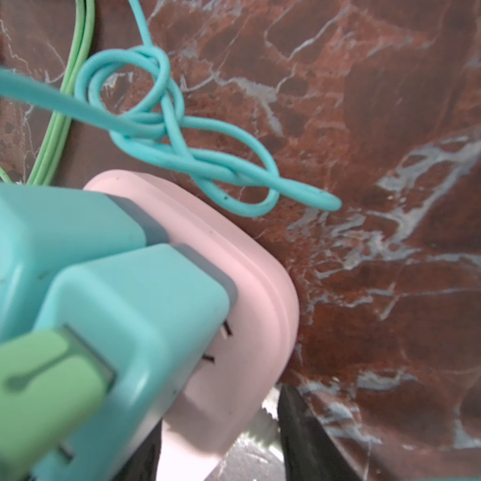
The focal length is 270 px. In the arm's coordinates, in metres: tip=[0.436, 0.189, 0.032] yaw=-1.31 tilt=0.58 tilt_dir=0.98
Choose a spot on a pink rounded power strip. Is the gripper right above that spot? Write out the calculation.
Pink rounded power strip: pixel (217, 403)
Spot straight below the gripper: (214, 397)
Gap right in the picture ~ 0.005 m
Gap up in the picture ~ 0.003 m
Picture right, in the arm's axes = (cos(yaw), sin(yaw)) = (cos(-1.31), sin(-1.31)) = (0.258, -0.966)
Picture up, in the arm's axes = (-sin(yaw), cos(yaw)) = (0.966, 0.258)
Move = gap right * picture right + gap up * picture up = 0.005 * (0.258, -0.966) + 0.003 * (0.966, 0.258) = (0.004, -0.004) m
Target = tip + move = (0.436, 0.189) + (0.004, -0.004) = (0.440, 0.185) m
Distance to move = sqrt(0.004**2 + (-0.004)**2) = 0.006 m
Lined up (within 0.02 m)? 0.006 < 0.02, so yes
